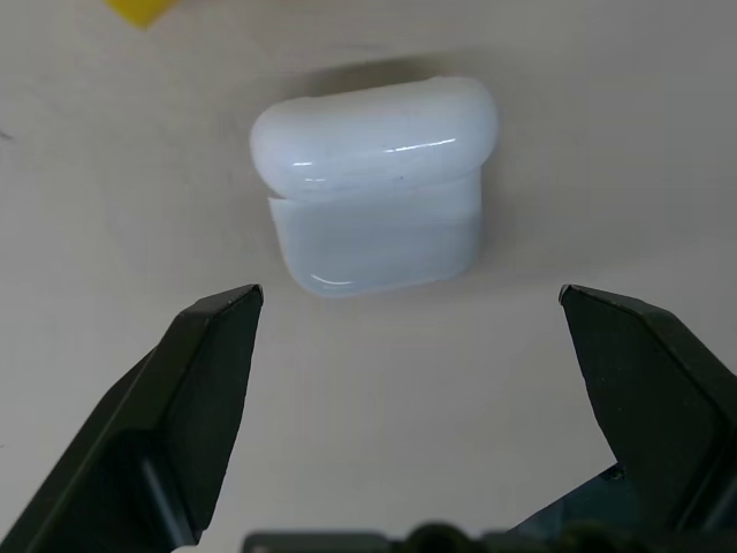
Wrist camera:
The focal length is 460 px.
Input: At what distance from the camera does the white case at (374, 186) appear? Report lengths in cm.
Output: Around 9.5cm
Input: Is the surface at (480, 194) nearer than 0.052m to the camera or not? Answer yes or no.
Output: No
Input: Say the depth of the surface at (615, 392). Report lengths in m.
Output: Around 0.084m
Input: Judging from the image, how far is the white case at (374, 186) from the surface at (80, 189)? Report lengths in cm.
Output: Around 6.8cm
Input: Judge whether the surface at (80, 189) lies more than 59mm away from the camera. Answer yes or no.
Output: Yes
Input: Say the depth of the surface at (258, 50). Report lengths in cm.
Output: Around 9.6cm
